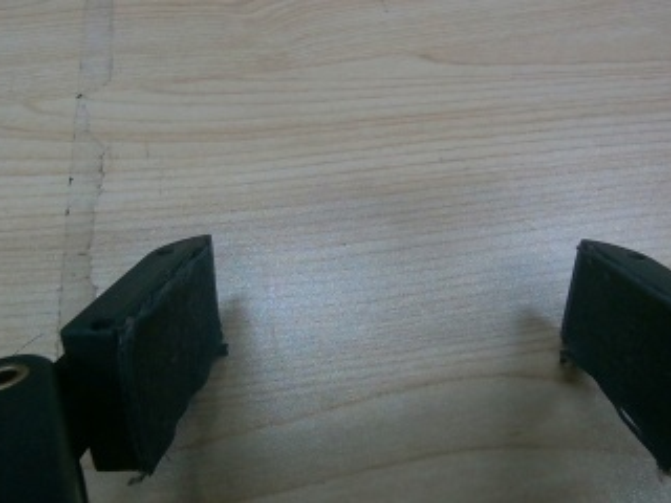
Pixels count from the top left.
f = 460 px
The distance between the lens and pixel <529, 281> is 11.9cm.
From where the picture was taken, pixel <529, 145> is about 13.3cm away.
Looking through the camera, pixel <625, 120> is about 13.6cm away.
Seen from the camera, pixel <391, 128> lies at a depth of 13.7cm.
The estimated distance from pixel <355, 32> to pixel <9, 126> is 11.4cm.
